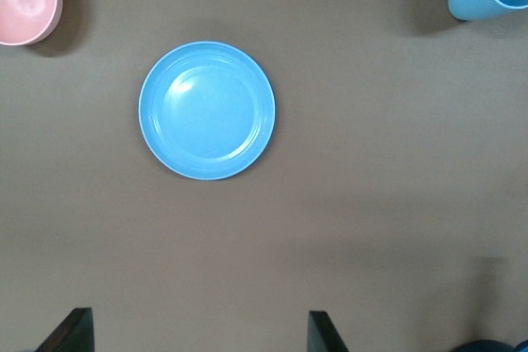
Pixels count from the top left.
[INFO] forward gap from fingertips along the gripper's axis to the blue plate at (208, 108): 40.1 centimetres
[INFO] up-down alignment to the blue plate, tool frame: up by 13.0 centimetres
